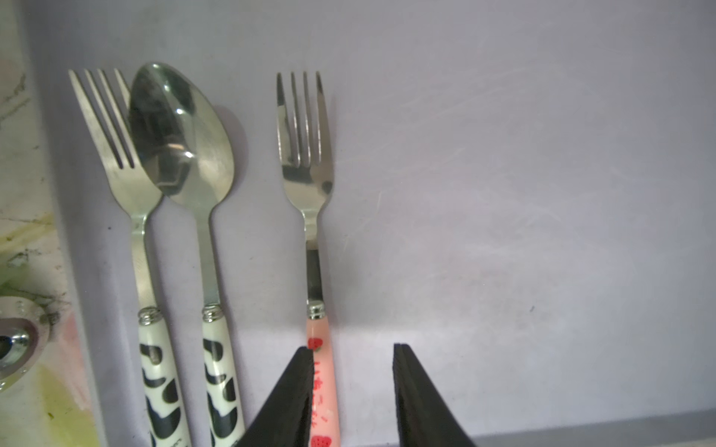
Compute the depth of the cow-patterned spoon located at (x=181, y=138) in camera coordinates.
0.102 meters
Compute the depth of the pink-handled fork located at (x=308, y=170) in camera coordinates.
0.117 meters
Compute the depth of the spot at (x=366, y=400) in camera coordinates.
0.137 meters
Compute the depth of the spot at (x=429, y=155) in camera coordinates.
0.121 meters
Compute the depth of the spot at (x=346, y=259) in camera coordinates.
0.126 meters
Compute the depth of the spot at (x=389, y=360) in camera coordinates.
0.135 meters
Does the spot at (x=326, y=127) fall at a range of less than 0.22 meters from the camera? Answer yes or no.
yes
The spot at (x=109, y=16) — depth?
0.104 meters
